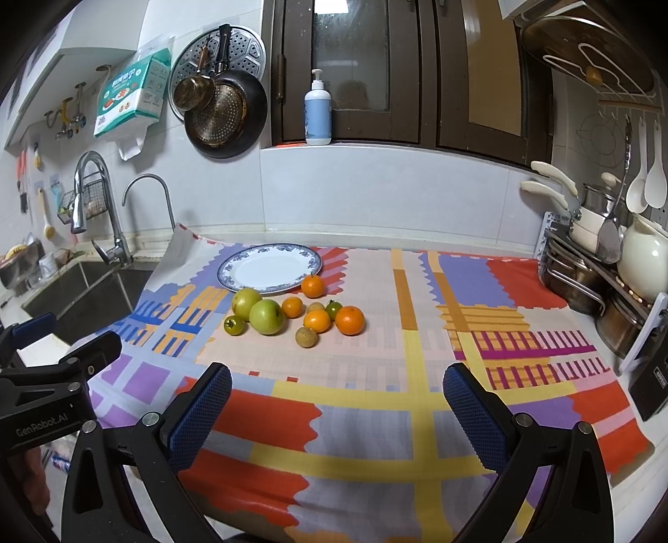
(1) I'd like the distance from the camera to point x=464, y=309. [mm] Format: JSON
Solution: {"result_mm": 409}
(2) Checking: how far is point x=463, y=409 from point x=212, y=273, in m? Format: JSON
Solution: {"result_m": 0.546}
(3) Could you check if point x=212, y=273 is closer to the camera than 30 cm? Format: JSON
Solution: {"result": false}
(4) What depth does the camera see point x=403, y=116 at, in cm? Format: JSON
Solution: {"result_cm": 49.7}
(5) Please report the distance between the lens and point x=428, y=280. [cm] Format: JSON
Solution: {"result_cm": 49.4}
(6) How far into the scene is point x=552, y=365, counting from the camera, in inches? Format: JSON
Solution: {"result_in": 10.9}
